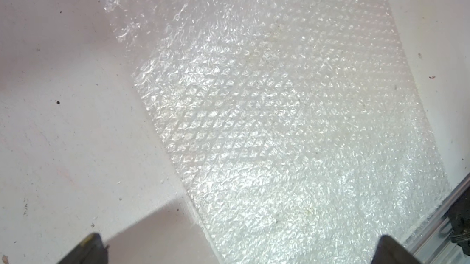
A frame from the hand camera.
Prompt: For the bubble wrap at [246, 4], what's the left/right correction for the gripper, in millimeters?
Response: 12mm right.

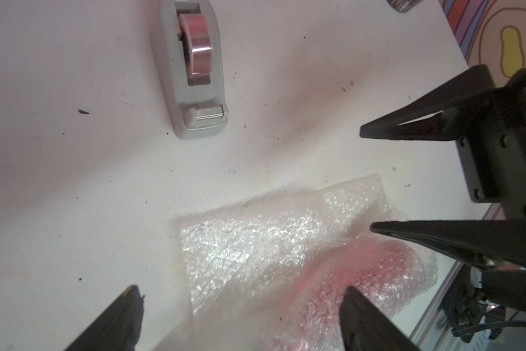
Prompt: For the tape roll, what's the left/right correction for the gripper?
[1] 33mm right
[2] 33mm left
Response: 2

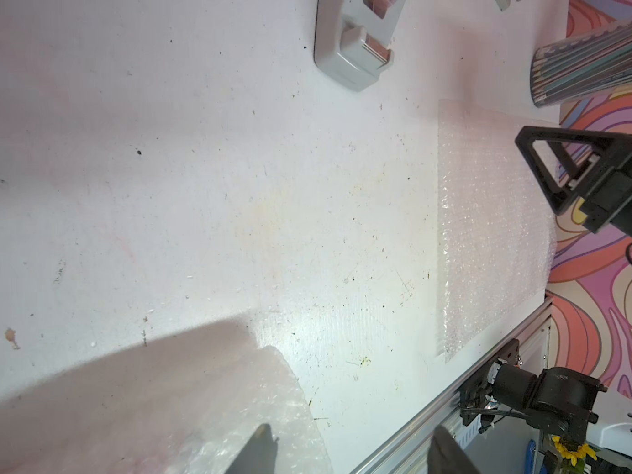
Prompt: For the bubble wrap at [493, 210], what's the left/right correction for the gripper?
[1] 221mm right
[2] 221mm left
Response: 1

